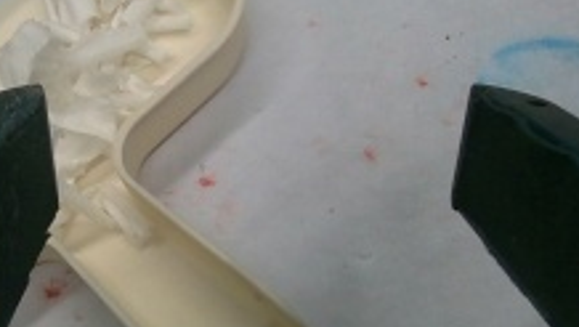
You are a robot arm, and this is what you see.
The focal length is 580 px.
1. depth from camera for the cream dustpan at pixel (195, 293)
Around 142mm.
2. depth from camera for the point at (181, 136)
Around 168mm.
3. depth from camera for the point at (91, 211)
Around 151mm.
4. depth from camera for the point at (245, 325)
Around 137mm.
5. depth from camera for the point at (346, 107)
Around 169mm.
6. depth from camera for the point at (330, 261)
Around 145mm.
